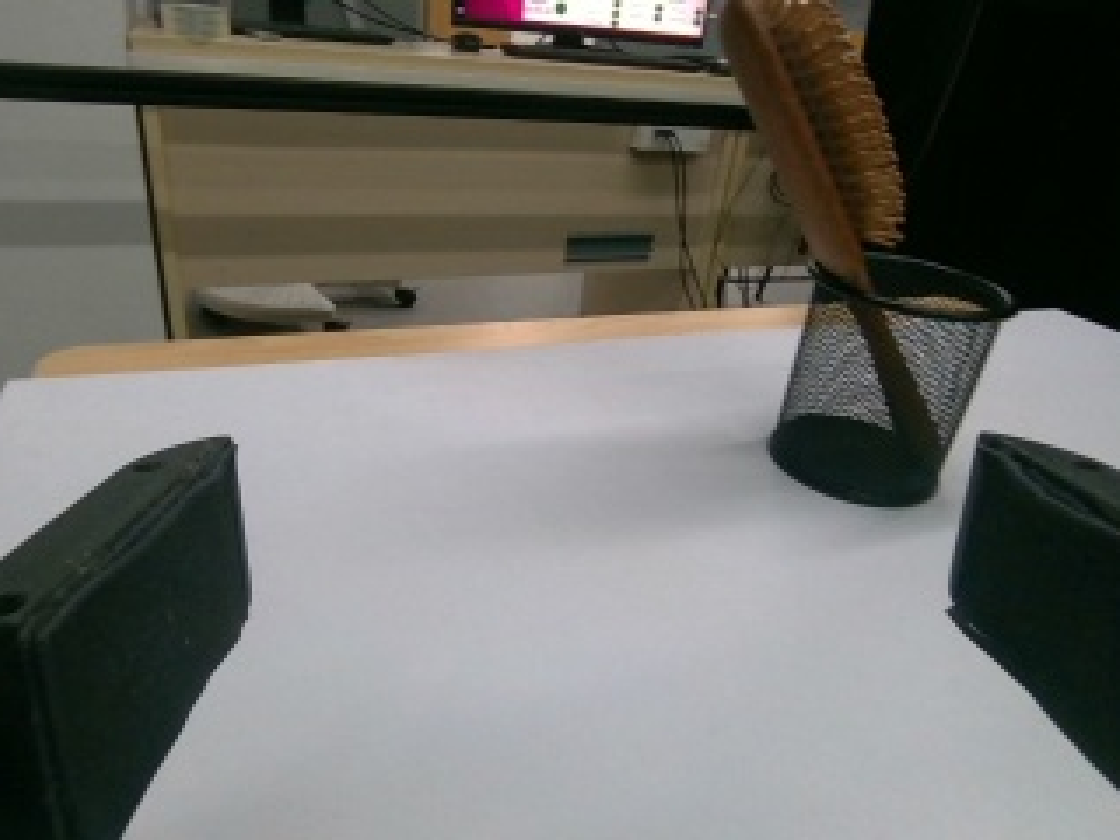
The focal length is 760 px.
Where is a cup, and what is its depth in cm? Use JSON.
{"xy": [897, 341], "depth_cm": 31.9}
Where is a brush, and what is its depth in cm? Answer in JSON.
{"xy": [806, 85], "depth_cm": 29.4}
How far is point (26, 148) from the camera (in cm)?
118.2
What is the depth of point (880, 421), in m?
0.337
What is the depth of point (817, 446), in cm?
35.9
